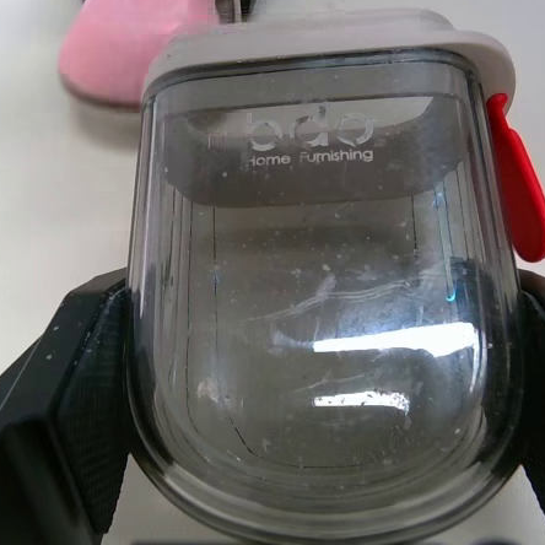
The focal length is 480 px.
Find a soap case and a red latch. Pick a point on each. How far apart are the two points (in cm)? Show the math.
Soap case: at (323, 324), depth ≈ 7.8 cm
Red latch: at (521, 195), depth ≈ 9.2 cm
Difference across the image ≈ 4.6 cm
Depth difference = 9.2 − 7.8 = 1.4 cm
Distance = √(difference across the image² + depth difference²) = √(4.6² + 1.4²) = 4.8 cm
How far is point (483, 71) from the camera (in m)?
0.09
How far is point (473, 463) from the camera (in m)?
0.07
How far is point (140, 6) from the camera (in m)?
0.14
